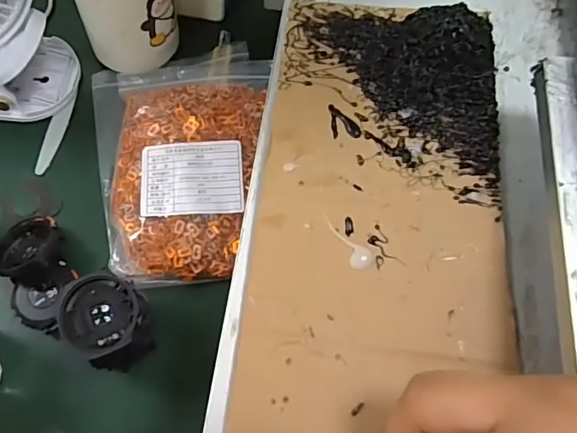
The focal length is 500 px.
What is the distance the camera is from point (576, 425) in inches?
5.58

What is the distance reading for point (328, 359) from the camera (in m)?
0.21

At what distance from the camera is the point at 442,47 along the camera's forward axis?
260 mm

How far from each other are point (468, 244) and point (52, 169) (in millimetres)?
329

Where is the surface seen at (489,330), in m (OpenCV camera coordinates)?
(0.085, 0.049, 0.225)

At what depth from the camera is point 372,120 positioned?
26.1 centimetres

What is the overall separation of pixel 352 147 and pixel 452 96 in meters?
0.06

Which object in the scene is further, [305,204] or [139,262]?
[139,262]

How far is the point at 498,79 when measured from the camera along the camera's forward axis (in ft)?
0.94

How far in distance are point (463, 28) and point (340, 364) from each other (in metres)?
0.18

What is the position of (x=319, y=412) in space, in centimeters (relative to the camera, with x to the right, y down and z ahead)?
(1.2, 7.9, 20.7)

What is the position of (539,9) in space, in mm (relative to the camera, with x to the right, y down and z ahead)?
(149, -125, 309)

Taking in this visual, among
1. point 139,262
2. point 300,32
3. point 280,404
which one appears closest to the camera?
point 280,404

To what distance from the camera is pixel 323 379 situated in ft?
0.70

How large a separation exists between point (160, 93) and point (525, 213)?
291 mm

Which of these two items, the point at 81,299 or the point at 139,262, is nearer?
the point at 81,299

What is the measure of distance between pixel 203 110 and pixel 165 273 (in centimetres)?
13.7

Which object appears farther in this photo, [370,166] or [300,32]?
[300,32]

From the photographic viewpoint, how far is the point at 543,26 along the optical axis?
303mm

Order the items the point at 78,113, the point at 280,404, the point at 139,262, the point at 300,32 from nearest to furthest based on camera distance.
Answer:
the point at 280,404
the point at 300,32
the point at 139,262
the point at 78,113

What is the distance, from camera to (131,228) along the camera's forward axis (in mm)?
372

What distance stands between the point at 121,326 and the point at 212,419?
11.9 centimetres

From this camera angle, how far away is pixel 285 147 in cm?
25.0
